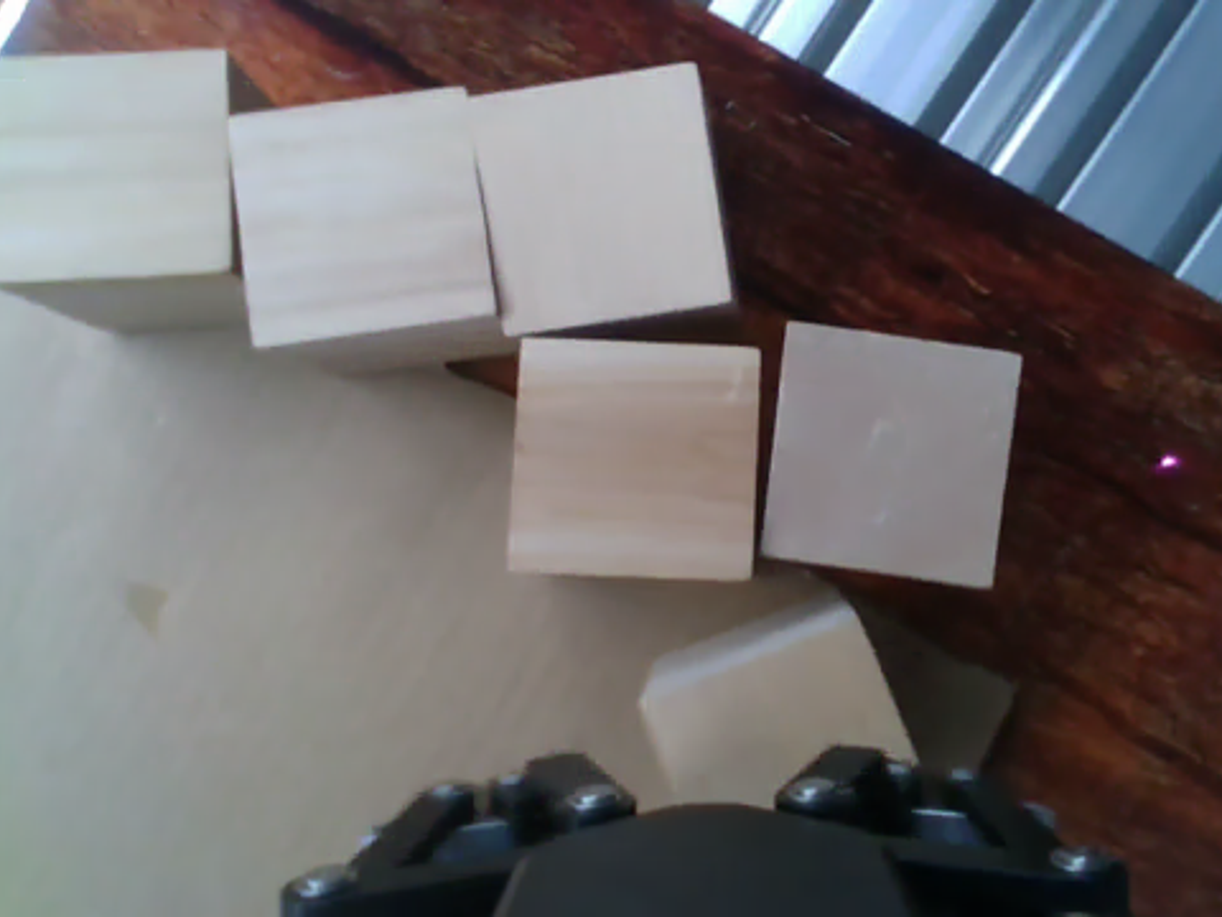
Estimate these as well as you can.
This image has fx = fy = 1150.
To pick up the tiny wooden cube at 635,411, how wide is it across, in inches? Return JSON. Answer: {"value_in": 2.3}
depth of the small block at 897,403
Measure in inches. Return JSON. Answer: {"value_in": 11.2}
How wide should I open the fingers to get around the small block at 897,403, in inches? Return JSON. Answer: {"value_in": 2.3}
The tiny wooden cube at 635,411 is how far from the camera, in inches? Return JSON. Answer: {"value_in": 11.2}
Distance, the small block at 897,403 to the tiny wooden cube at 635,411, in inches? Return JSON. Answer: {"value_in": 2.6}
